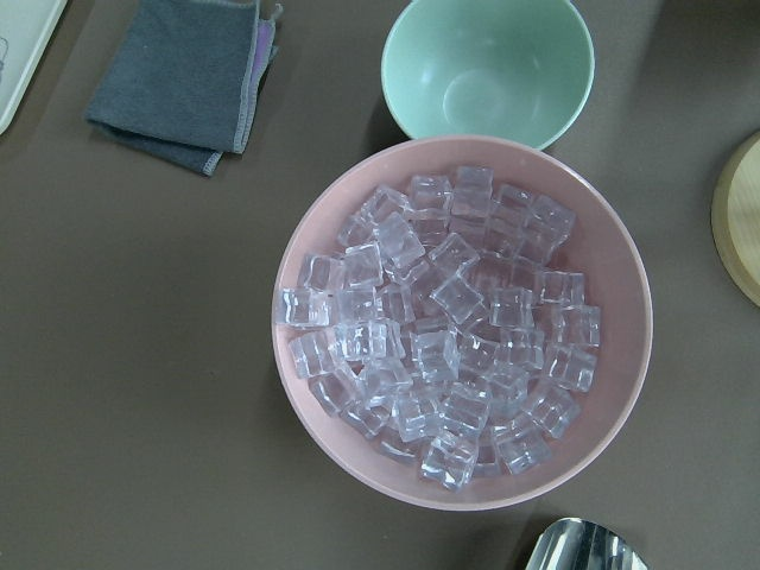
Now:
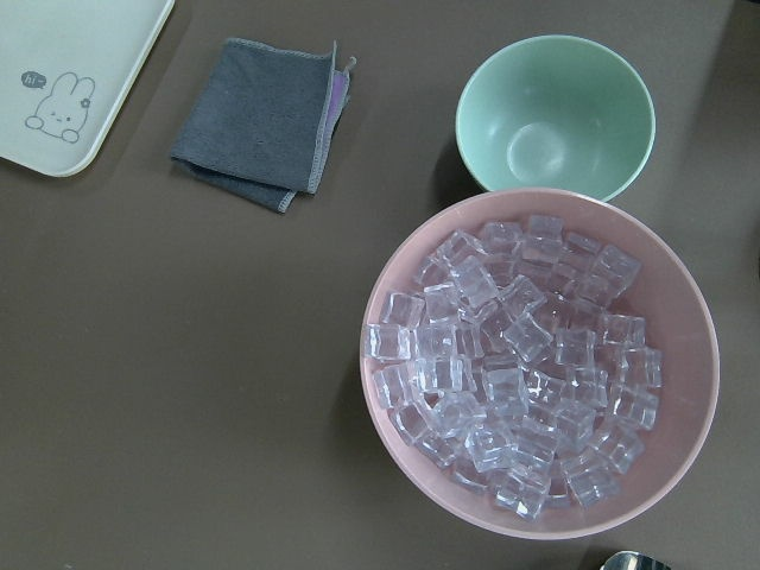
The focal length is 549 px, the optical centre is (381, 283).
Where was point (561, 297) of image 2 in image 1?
[498, 255]
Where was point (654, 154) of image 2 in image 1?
[598, 97]
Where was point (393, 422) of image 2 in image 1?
[315, 392]
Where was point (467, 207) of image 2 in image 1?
[388, 158]
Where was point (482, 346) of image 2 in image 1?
[414, 309]
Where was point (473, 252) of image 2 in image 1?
[396, 208]
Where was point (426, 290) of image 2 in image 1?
[348, 251]
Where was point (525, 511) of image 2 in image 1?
[452, 481]
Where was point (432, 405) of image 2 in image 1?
[357, 373]
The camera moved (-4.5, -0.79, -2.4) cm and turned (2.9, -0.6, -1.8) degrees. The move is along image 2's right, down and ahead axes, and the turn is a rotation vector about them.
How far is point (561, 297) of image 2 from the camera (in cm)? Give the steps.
Match in image 1: (498, 255)
Lens distortion: small
Without the rotation = (498, 255) rotated by (-2.9, 0.6, 1.8) degrees = (504, 287)
Disparity in x = 504 - 561 = -57 px
Pixels from centre = 504 - 381 = 123 px
Depth = (focal length · move right - pixels from centre · move ahead) / disparity = (549 · (-4.5) - 123 · (-2.4)) / (-57) = (-2470.5 - (-295.2)) / (-57) = -2175.3 / (-57) = 38.2 cm
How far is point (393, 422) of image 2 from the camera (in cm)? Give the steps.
Match in image 1: (315, 392)
Lens distortion: small
Without the rotation = (315, 392) rotated by (-2.9, 0.6, 1.8) degrees = (316, 419)
Disparity in x = 316 - 393 = -77 px
Pixels from centre = 316 - 381 = -65 px
Depth = (focal length · move right - pixels from centre · move ahead) / disparity = (549 · (-4.5) - (-65) · (-2.4)) / (-77) = (-2470.5 - 156) / (-77) = -2626.5 / (-77) = 34.1 cm
